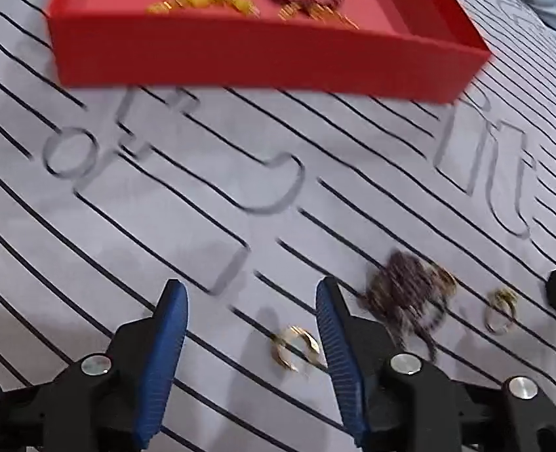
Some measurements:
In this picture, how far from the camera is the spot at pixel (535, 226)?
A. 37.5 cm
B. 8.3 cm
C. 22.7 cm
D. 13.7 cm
C. 22.7 cm
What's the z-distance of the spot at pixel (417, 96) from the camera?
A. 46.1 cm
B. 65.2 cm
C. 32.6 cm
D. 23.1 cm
D. 23.1 cm
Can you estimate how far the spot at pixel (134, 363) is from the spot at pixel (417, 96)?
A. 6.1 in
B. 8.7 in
B. 8.7 in
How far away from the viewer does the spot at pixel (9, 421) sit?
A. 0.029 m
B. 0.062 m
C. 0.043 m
B. 0.062 m
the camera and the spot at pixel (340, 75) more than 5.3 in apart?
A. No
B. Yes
B. Yes
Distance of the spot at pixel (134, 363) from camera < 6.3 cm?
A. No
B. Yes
A. No
